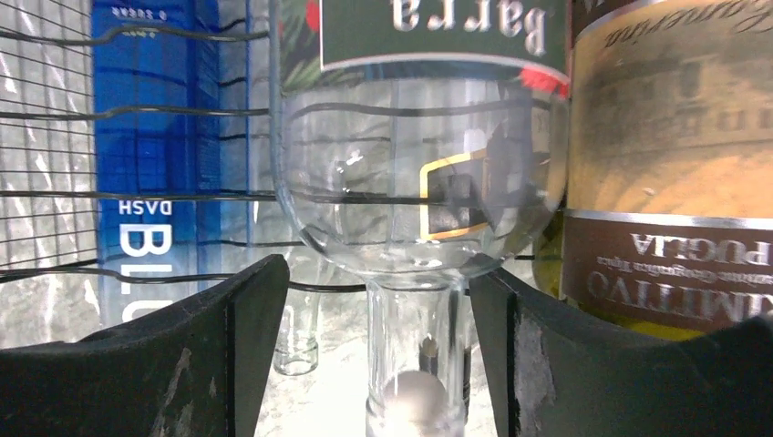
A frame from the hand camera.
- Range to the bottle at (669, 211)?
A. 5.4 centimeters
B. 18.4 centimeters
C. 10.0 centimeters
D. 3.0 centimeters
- C
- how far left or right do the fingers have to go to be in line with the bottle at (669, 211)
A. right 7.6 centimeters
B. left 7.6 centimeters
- A
